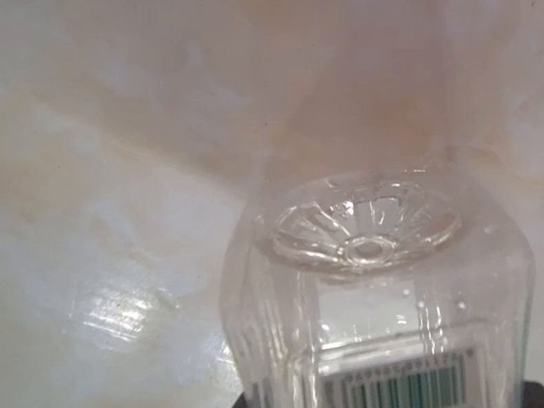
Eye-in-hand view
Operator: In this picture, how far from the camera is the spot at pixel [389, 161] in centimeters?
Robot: About 12.3 centimeters
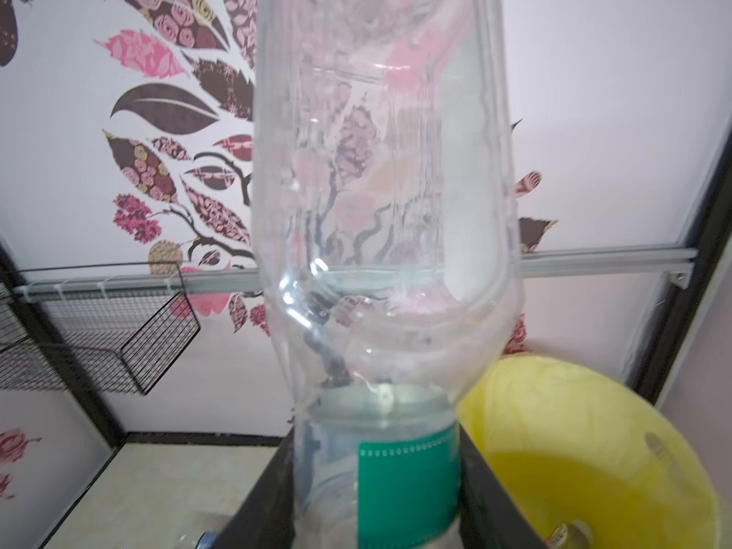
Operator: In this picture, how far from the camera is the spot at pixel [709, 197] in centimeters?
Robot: About 41.4 centimeters
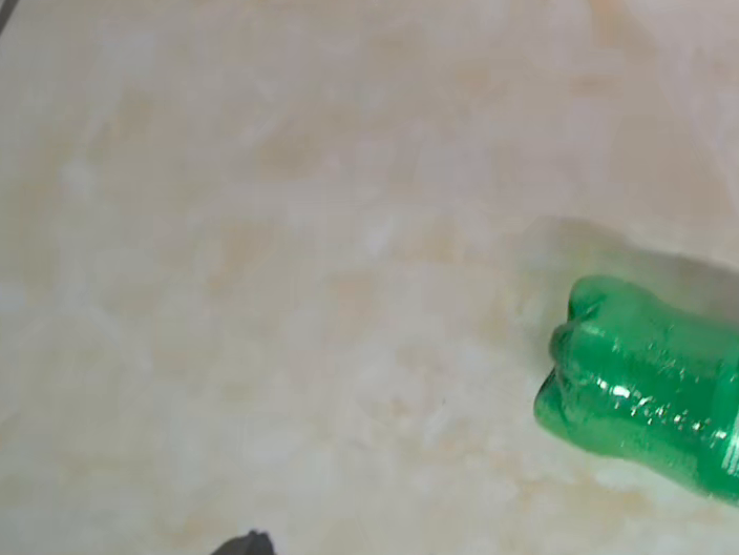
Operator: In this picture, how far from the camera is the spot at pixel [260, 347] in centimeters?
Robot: About 35.1 centimeters
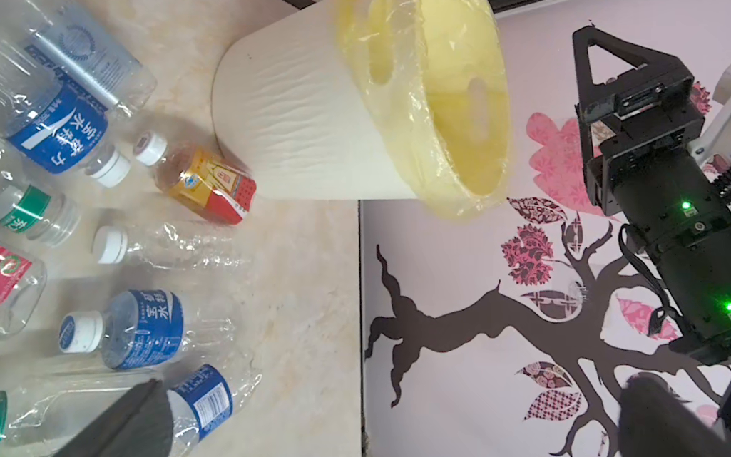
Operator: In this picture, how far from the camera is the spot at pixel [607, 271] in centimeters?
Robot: About 67.8 centimeters
